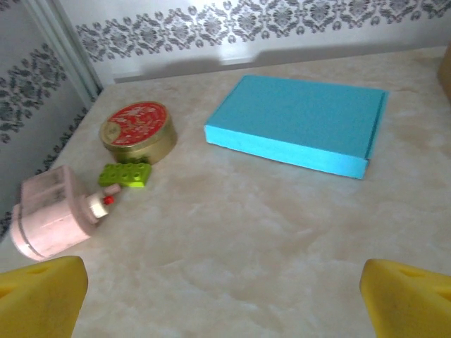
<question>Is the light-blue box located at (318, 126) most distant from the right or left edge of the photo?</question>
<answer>Left</answer>
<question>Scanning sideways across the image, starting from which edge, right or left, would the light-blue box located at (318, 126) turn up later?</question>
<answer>Left</answer>
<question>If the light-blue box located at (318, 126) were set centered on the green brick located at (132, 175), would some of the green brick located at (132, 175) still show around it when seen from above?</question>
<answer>No</answer>
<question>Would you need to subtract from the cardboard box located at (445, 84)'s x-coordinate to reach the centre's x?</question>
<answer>Yes</answer>
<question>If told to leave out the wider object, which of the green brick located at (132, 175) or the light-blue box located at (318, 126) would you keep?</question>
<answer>The green brick</answer>
